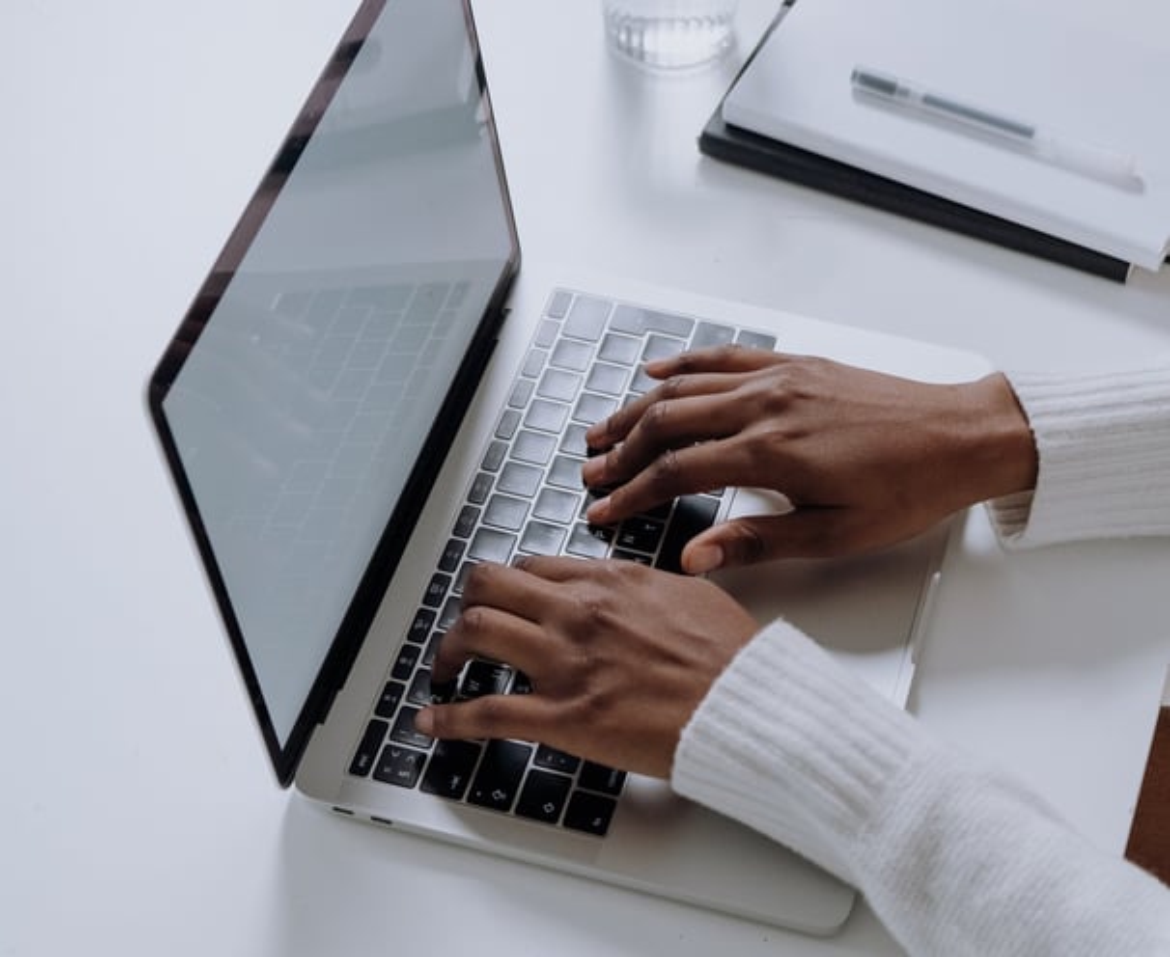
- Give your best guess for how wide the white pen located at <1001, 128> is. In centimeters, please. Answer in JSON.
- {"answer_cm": 1.2}
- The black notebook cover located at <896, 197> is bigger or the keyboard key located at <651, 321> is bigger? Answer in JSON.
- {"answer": "black notebook cover"}
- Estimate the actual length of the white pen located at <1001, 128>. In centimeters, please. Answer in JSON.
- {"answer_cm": 14.6}
